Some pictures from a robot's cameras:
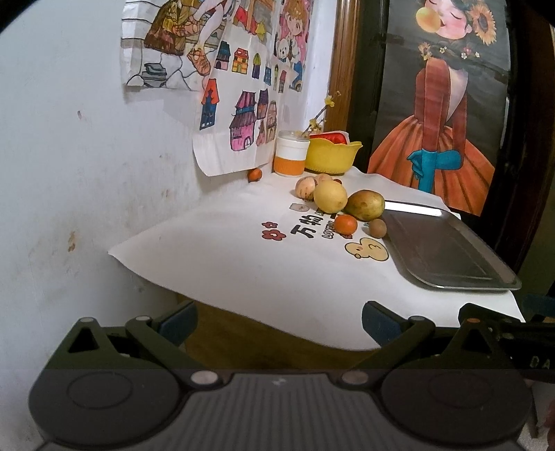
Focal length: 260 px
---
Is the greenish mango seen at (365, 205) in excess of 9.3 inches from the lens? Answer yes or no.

yes

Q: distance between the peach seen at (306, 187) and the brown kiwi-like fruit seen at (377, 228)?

6.3 inches

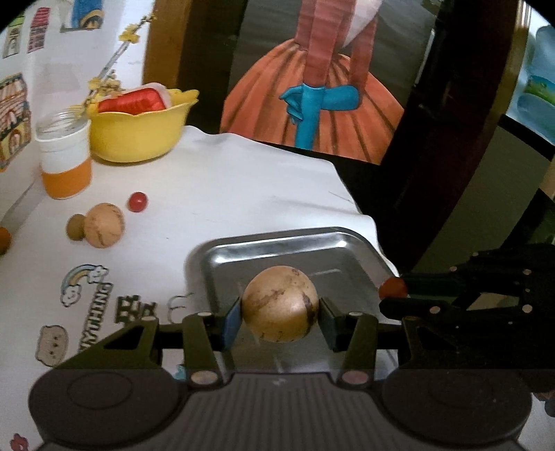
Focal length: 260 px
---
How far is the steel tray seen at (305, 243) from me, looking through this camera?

11.2 inches

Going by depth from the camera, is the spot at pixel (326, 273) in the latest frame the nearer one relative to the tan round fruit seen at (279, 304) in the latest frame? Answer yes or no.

no

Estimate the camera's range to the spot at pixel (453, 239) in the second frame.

26.8 inches

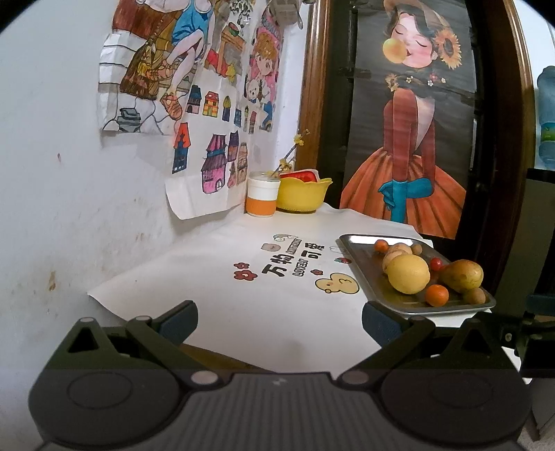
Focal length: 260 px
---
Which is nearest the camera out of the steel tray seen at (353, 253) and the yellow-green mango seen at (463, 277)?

the yellow-green mango

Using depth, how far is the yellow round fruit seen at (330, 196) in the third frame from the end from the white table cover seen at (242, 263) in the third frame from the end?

8.1 inches

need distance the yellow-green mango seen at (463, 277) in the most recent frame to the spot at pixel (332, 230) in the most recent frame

13.6 inches

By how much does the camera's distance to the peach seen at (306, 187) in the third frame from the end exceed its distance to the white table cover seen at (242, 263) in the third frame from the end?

7.9 inches

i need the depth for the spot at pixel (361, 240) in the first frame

13.5 inches

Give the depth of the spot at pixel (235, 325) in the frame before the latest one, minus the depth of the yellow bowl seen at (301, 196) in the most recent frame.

-22.0 inches

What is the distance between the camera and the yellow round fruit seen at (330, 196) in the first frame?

15.6 inches

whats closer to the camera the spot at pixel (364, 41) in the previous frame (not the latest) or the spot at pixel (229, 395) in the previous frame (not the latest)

the spot at pixel (229, 395) in the previous frame (not the latest)

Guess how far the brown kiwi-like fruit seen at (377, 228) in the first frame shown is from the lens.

14.0 inches

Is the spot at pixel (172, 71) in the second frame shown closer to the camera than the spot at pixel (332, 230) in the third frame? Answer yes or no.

yes

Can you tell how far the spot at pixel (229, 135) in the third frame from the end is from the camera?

15.9 inches

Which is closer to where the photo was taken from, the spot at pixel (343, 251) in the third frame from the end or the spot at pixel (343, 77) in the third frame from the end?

the spot at pixel (343, 251) in the third frame from the end

